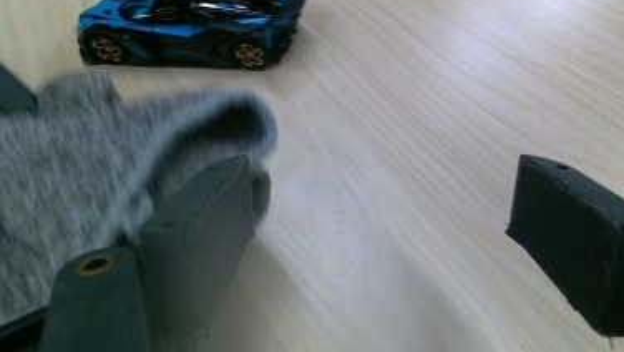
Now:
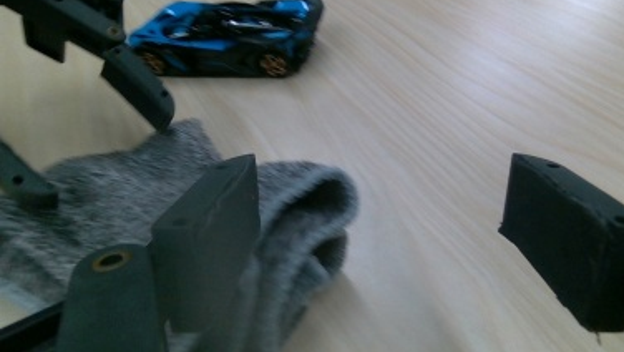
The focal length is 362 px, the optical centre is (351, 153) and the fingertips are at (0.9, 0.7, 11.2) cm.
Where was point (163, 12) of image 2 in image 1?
out of view
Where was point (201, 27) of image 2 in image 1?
[166, 9]
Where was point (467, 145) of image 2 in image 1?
[466, 153]
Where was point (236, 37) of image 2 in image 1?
[206, 22]
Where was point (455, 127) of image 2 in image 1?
[453, 131]
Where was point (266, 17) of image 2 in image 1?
out of view
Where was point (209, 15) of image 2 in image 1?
out of view
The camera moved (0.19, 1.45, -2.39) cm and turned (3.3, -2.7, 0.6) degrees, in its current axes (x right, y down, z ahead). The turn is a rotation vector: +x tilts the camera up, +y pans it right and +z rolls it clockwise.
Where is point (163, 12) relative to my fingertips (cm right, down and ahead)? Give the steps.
In image 1: out of view, so can't triangulate
Estimated depth: about 27.2 cm
Right of the camera: about -14.3 cm
Down from the camera: about -10.7 cm
Offset = (right, down, depth) - fingertips = (-14.3, -10.7, 27.2) - (0.9, 0.7, 11.2) = (-15.2, -11.4, 16.0) cm
If I closed now, would that point be between the fingertips? no
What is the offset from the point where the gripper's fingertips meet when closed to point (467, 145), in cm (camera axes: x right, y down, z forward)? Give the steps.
In image 1: (466, 153)
Lens distortion: small
With the camera's turn undone = (466, 153) rotated by (-3.3, 2.7, -0.6) degrees = (485, 173)
Disparity in y = 173 - 145 = 28 px
Pixels from centre = 173 - 153 = 20 px
Depth = (focal length * move down - pixels from centre * move ahead) / disparity = (362 * 1.45 - 20 * (-2.39)) / 28 = (524.9 - (-47.8)) / 28 = 572.7 / 28 = 20.5 cm
Right of the camera = (x - centre x) * depth / focal length = (467 - 351) * 20.5 / 362 = 6.6 cm
Down from the camera = (y - centre y) * depth / focal length = (145 - 153) * 20.5 / 362 = -0.5 cm
Offset = (right, down, depth) - fingertips = (6.6, -0.5, 20.5) - (0.9, 0.7, 11.2) = (5.7, -1.2, 9.3) cm
If I closed now, would that point be between the fingertips? no
